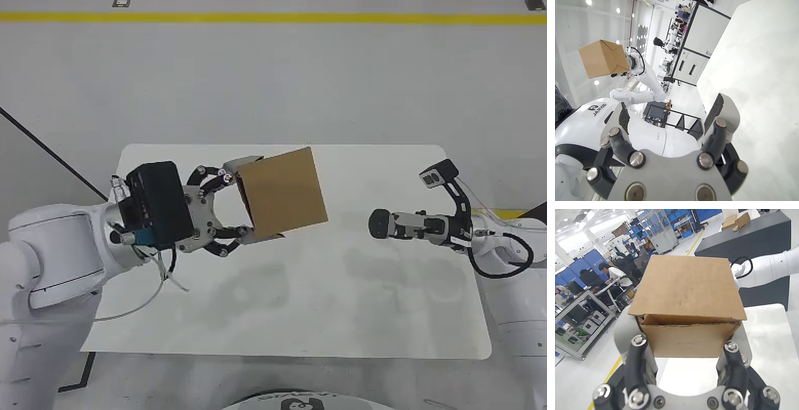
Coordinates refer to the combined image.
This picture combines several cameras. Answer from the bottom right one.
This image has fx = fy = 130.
How far does the camera sit from the carton at 685,297?
A: 0.3 feet
B: 0.5 feet
C: 0.2 feet
D: 0.9 feet
A
Which is at a greater distance from the camera, pixel 594,359 or pixel 644,253?
A: pixel 644,253
B: pixel 594,359
A
How far away does pixel 560,228 sit from the point where this was shot?
A: 17.1 feet
B: 33.6 feet
A
Find which of pixel 605,364 and pixel 617,221 lies farther from the camera.
A: pixel 605,364
B: pixel 617,221
B
Work out how far pixel 564,220 is from the camera's viewpoint.
A: 34.7 feet
B: 16.9 feet
B
Depth to pixel 567,362, please.
A: 9.6 feet
B: 2.9 feet
C: 5.3 feet
D: 17.3 feet
A
